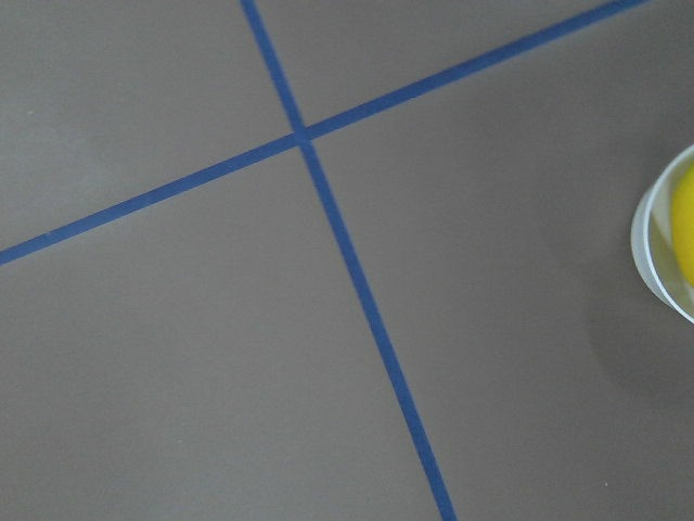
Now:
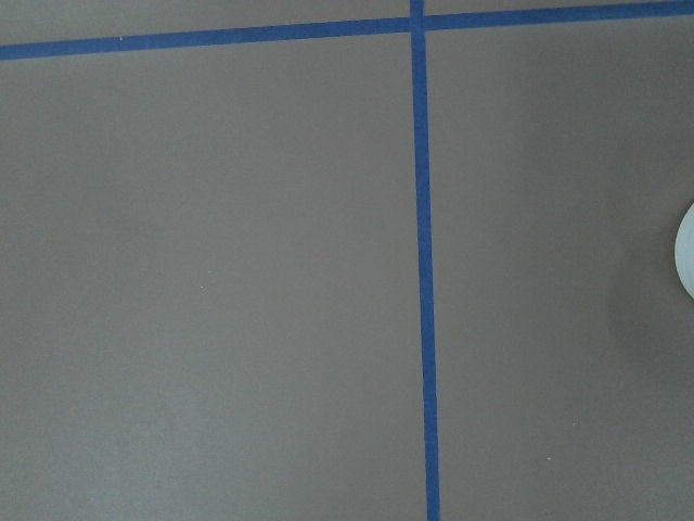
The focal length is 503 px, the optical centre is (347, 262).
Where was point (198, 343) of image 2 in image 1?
[186, 505]
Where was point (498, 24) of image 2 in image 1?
[377, 111]
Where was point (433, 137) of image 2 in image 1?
[351, 232]
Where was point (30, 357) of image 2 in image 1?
out of view
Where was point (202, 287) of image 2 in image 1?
[174, 446]
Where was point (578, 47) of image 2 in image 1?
[460, 106]
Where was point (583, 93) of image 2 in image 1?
[482, 146]
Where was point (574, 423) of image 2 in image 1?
[603, 485]
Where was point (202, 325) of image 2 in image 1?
[184, 485]
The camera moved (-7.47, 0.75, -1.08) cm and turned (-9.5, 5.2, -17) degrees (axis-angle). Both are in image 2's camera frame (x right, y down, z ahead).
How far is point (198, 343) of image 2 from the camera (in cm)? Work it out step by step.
Match in image 1: (186, 505)
Lens distortion: small
With the camera's turn undone = (186, 505) rotated by (9.5, -5.2, 17) degrees = (93, 355)
Disparity in x = 93 - 198 = -105 px
Pixels from centre = 93 - 347 = -254 px
Depth = (focal length · move right - pixels from centre · move ahead) / disparity = (503 · (-7.47) - (-254) · (-1.08)) / (-105) = (-3757.41 - 274.32) / (-105) = -4031.73 / (-105) = 38.4 cm
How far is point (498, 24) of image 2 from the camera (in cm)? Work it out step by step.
Match in image 1: (377, 111)
Lens distortion: small
With the camera's turn undone = (377, 111) rotated by (9.5, -5.2, 17) degrees = (391, 27)
Disparity in x = 391 - 498 = -107 px
Pixels from centre = 391 - 347 = 44 px
Depth = (focal length · move right - pixels from centre · move ahead) / disparity = (503 · (-7.47) - 44 · (-1.08)) / (-107) = (-3757.41 - (-47.52)) / (-107) = -3709.89 / (-107) = 34.7 cm
